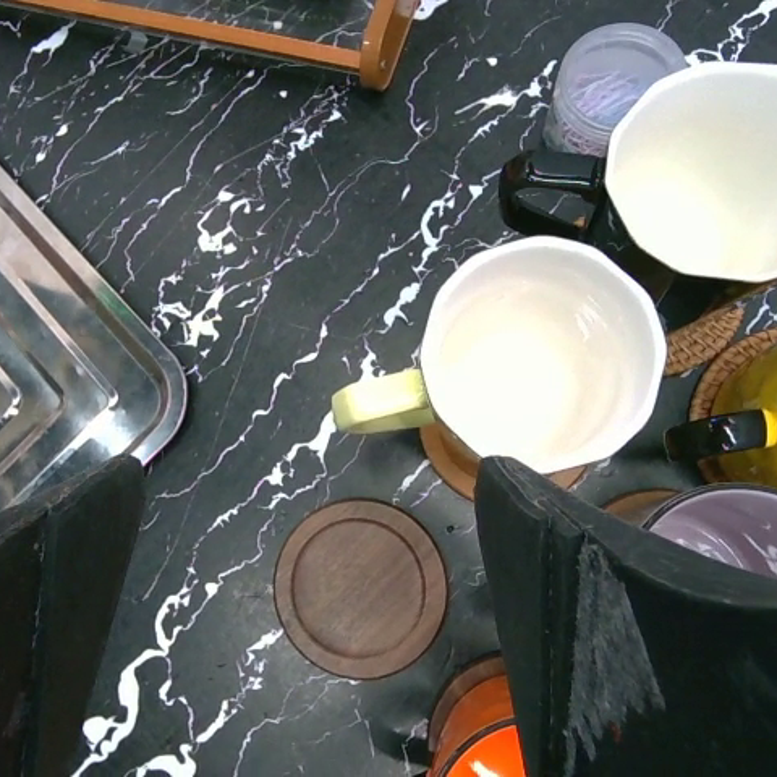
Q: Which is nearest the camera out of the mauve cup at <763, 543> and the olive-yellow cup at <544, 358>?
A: the olive-yellow cup
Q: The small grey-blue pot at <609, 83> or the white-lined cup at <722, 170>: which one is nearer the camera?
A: the white-lined cup
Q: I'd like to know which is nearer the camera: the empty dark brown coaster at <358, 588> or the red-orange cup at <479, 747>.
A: the red-orange cup
